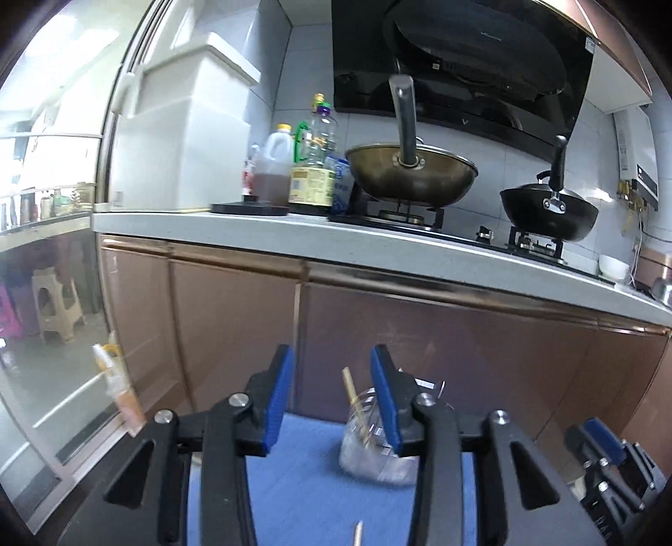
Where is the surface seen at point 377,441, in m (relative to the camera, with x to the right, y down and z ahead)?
(0.057, 0.202, 0.281)

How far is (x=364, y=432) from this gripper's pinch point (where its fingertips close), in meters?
0.225

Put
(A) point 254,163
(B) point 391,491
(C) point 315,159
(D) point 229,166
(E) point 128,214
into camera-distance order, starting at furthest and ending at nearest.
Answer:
(A) point 254,163, (C) point 315,159, (D) point 229,166, (E) point 128,214, (B) point 391,491

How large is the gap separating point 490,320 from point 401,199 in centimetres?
34.4

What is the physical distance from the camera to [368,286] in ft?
1.124

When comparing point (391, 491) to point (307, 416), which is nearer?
point (391, 491)

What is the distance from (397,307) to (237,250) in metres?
0.245

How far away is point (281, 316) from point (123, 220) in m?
0.387

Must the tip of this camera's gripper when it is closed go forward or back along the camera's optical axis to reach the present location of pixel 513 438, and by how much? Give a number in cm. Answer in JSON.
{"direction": "back", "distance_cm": 7.8}

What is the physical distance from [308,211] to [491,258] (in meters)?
0.384

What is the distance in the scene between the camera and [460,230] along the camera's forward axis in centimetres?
81.9

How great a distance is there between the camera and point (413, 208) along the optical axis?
58.3cm

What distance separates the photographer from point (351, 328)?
365mm

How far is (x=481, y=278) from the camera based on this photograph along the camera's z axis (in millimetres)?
303

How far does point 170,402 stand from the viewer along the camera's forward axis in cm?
51.5

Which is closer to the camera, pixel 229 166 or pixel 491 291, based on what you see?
pixel 491 291

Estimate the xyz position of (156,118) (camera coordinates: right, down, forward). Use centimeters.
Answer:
(-32.7, -30.6, 32.2)

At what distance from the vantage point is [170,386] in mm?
493

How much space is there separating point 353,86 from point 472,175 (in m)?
0.491

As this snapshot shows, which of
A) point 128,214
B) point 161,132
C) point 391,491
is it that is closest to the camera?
point 391,491

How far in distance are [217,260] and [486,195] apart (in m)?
0.870

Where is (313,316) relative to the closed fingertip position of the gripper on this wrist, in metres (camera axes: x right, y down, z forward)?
(-0.027, 0.015, 0.240)

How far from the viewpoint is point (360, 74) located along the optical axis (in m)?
0.603

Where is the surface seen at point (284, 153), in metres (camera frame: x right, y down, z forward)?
(-0.122, -0.325, 0.587)

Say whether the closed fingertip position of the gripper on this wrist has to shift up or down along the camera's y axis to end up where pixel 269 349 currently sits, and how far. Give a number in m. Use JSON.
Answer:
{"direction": "down", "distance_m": 0.073}

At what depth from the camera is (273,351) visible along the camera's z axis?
40.1cm

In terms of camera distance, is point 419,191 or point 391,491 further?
point 419,191
